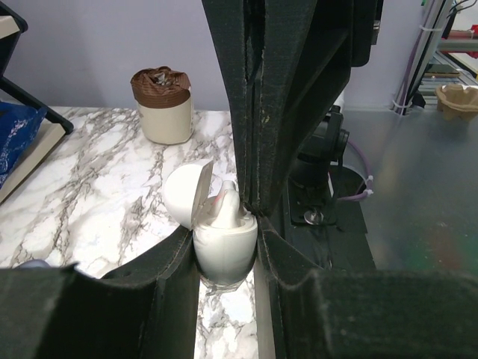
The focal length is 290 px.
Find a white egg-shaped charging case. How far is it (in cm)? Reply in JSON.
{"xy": [221, 224], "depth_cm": 10.3}
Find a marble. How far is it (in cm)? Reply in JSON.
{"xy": [90, 209], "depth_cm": 47.4}
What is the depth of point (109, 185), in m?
0.515
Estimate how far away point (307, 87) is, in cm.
11.3
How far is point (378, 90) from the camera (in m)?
0.697
